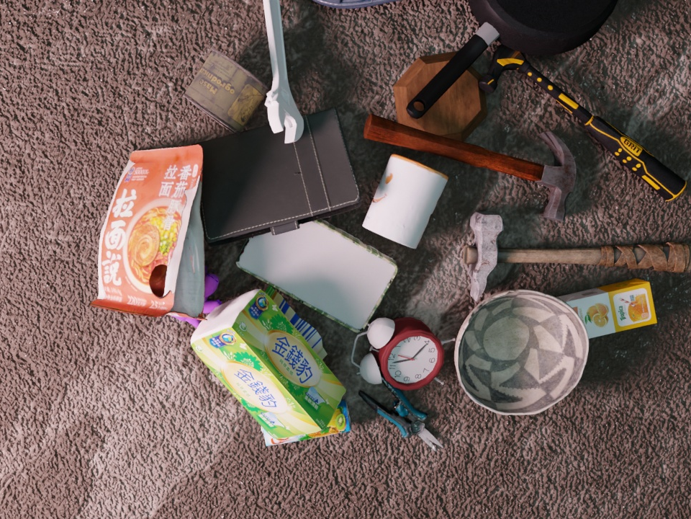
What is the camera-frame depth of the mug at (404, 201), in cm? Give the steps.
Edges: (420, 163), (387, 239)
Actual span across the view ≈ 11.1 cm
Apparent span = √((420 - 387)² + (239 - 163)²) = 83 px
Focal length ≈ 660 px
Distance from the camera = focal length · actual span / apparent span = 660 · 11.1 / 83 = 88.3 cm
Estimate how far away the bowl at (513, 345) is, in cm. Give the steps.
Edges: (454, 352), (588, 352)
Actual span across the view ≈ 18.4 cm
Apparent span = 588 - 454 = 134 px
Distance from the camera = focal length · actual span / apparent span = 660 · 18.4 / 134 = 90.6 cm
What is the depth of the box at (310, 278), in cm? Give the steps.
Edges: (249, 238), (376, 308)
Actual span across the view ≈ 20.1 cm
Apparent span = √((376 - 249)² + (308 - 238)²) = 145 px
Distance from the camera = focal length · actual span / apparent span = 660 · 20.1 / 145 = 91.5 cm
